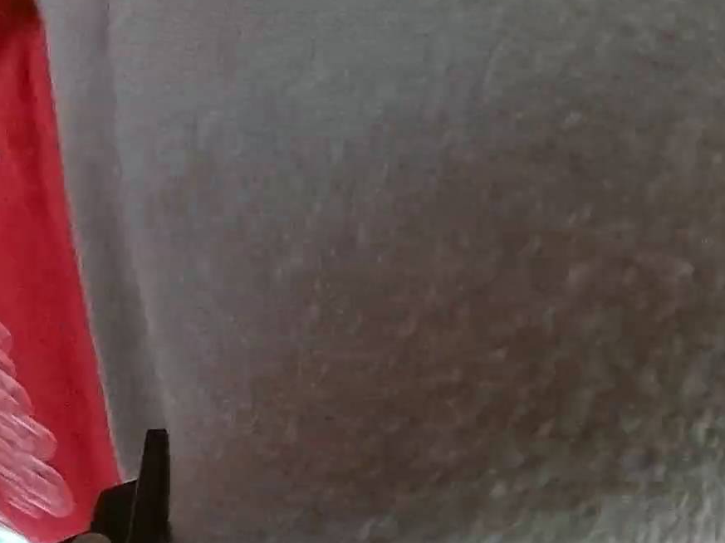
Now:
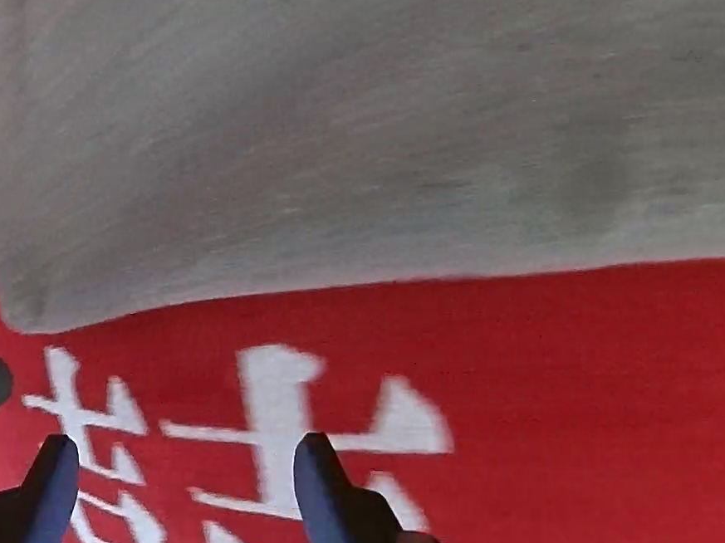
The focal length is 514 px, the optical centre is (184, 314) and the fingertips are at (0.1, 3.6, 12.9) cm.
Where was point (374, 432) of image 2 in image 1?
out of view
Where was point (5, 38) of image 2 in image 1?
[90, 99]
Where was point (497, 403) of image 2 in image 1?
out of view
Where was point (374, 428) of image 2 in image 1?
out of view
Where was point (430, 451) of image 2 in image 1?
out of view
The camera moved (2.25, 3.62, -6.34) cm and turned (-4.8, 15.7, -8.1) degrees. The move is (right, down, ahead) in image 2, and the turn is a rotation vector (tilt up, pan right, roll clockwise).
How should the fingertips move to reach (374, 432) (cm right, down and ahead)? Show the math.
Match in image 1: out of view, so can't triangulate
Depth ≈ 13.6 cm
Right of the camera ≈ 5.4 cm
Down from the camera ≈ 3.4 cm
Offset = (right, down, depth) - fingertips = (5.4, 3.4, 13.6) - (0.1, 3.6, 12.9) = (5.3, -0.2, 0.7) cm
Between the fingers? no
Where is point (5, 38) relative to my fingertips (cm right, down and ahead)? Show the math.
Match in image 1: (90, 99)
Lens distortion: too large to triangulate
Depth ≈ 23.1 cm
Right of the camera ≈ -9.5 cm
Down from the camera ≈ -14.6 cm
Offset = (right, down, depth) - fingertips = (-9.5, -14.6, 23.1) - (0.1, 3.6, 12.9) = (-9.6, -18.2, 10.2) cm
Between the fingers? no
